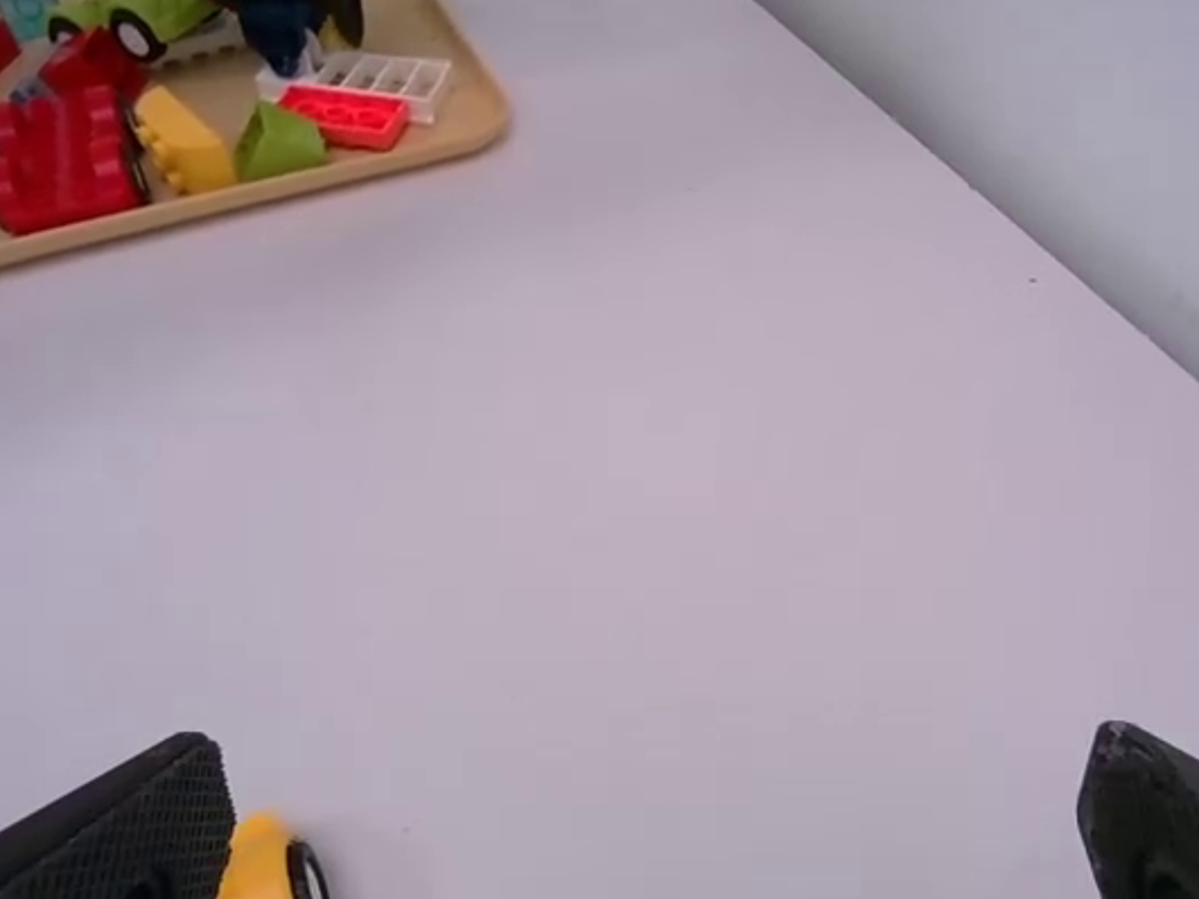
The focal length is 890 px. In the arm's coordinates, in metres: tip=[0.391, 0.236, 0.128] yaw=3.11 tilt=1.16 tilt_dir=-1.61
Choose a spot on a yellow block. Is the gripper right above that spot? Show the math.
Yellow block: at (184, 147)
Going straight down, the gripper lands: below the picture
Error right in the picture ≈ -0.210 m
Error up in the picture ≈ 0.331 m
Picture right, in the arm's axes = (cos(yaw), sin(yaw)) = (cos(3.11), sin(3.11)) = (-1.000, 0.032)
Picture up, in the arm's axes = (-sin(yaw), cos(yaw)) = (-0.032, -1.000)
Move = error right × picture right + error up × picture up = -0.210 × (-1.000, 0.032) + 0.331 × (-0.032, -1.000) = (0.199, -0.338) m
New position = tip + move = (0.391, 0.236) + (0.199, -0.338) = (0.590, -0.102) m
Length of the move = √(0.199² + (-0.338)²) = 0.392 m
Lined up (within 0.02 m)? 0.392 ≥ 0.02, so no
